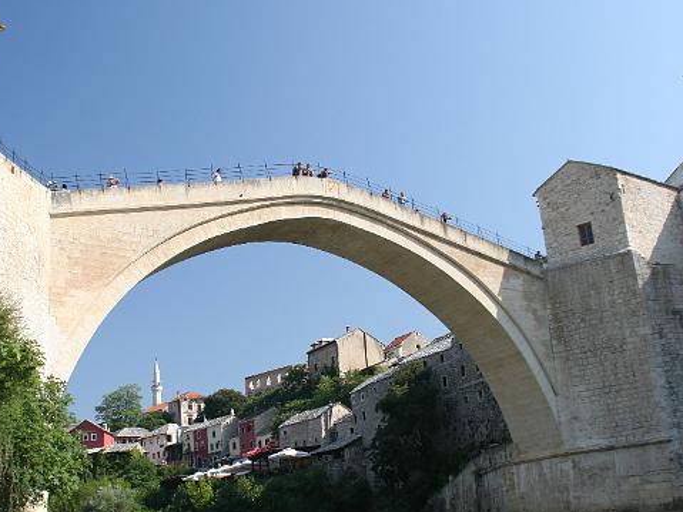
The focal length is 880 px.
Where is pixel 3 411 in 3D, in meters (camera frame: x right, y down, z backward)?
(-4.00, 1.84, -10.27)

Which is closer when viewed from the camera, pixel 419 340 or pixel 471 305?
pixel 471 305

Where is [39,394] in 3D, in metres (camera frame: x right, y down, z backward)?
(-4.26, 1.95, -12.26)

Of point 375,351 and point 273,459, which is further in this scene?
point 375,351

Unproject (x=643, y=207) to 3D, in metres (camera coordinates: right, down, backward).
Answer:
(7.58, -1.21, -22.48)

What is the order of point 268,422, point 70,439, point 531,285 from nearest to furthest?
point 70,439, point 531,285, point 268,422

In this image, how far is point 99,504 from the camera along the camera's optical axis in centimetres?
3550

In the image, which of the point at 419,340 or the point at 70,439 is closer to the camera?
the point at 70,439

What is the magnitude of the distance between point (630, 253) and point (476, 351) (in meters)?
4.65

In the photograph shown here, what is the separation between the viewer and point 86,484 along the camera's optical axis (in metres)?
37.2

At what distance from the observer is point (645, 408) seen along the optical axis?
2035 centimetres

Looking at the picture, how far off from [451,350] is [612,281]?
12.8m

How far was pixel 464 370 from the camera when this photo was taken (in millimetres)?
32729

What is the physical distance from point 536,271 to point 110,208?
11542mm

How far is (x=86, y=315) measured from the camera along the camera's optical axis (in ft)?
49.1

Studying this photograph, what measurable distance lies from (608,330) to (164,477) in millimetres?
34551

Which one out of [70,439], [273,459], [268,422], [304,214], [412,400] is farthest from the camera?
[268,422]

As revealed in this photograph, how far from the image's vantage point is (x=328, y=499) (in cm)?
3639

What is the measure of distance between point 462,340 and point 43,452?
13.6 meters

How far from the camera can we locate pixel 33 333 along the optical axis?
44.9 ft

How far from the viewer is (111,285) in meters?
15.5

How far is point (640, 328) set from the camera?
2087 cm

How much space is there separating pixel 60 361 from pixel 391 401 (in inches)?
816
